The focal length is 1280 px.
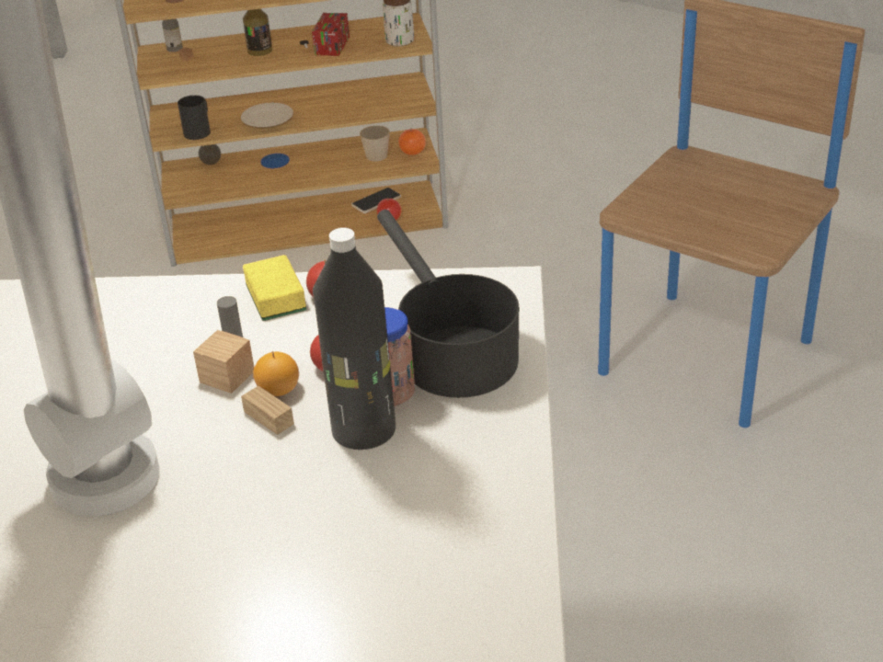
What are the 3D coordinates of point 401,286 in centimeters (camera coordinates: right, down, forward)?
(-6.3, -7.0, 200.6)

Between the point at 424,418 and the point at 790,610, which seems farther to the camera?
the point at 790,610

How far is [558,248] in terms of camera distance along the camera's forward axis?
3.690 metres

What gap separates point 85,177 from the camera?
13.660 ft

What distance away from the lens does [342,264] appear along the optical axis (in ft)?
5.108

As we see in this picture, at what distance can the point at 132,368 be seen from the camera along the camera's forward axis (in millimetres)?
1872

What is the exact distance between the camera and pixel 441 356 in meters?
1.739

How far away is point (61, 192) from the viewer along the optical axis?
1.364m

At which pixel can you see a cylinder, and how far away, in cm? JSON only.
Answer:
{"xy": [229, 315], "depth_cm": 187.6}

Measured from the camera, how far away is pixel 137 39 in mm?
3581

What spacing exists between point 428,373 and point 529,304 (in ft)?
0.837

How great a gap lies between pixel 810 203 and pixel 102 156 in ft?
7.872

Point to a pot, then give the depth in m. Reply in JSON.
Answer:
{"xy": [455, 322], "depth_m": 1.903}

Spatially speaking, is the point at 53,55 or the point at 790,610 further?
the point at 53,55

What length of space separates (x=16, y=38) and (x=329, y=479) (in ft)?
2.267

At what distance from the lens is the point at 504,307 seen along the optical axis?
1.848 meters

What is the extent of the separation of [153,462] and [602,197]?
2.479 meters

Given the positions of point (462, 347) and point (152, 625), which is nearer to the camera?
point (152, 625)

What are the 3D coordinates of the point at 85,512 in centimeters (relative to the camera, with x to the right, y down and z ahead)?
(-45.1, 23.0, 162.0)
